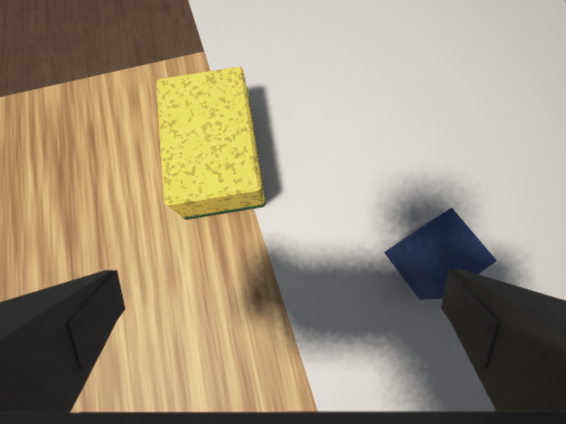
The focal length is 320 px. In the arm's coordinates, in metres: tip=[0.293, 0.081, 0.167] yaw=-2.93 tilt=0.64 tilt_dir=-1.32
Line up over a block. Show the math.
Block: pixel (438, 254)
Spot straight below the gripper: (288, 297)
Gap right in the picture ≈ 0.088 m
Gap up in the picture ≈ 0.022 m
Picture right, in the arm's axes = (cos(yaw), sin(yaw)) = (cos(-2.93), sin(-2.93)) = (-0.978, -0.210)
Picture up, in the arm's axes = (-sin(yaw), cos(yaw)) = (0.210, -0.978)
Move = gap right · picture right + gap up · picture up = 0.088 · (-0.978, -0.210) + 0.022 · (0.210, -0.978) = (-0.081, -0.040) m
Goal = tip + move = (0.293, 0.081) + (-0.081, -0.040) = (0.212, 0.041) m
Length of the move = √((-0.081)² + (-0.040)²) = 0.090 m
Lined up before the move (within 0.02 m)? 0.090 ≥ 0.02, so no
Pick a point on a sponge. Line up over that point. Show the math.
Sponge: pixel (208, 144)
Spot straight below the gripper: (288, 297)
Gap right in the picture ≈ -0.051 m
Gap up in the picture ≈ 0.096 m
Picture right, in the arm's axes = (cos(yaw), sin(yaw)) = (cos(-2.93), sin(-2.93)) = (-0.978, -0.210)
Picture up, in the arm's axes = (-sin(yaw), cos(yaw)) = (0.210, -0.978)
Move = gap right · picture right + gap up · picture up = -0.051 · (-0.978, -0.210) + 0.096 · (0.210, -0.978) = (0.070, -0.083) m
Goal = tip + move = (0.293, 0.081) + (0.070, -0.083) = (0.363, -0.002) m
Length of the move = √(0.070² + (-0.083)²) = 0.109 m
Lined up before the move (within 0.02 m)? 0.109 ≥ 0.02, so no
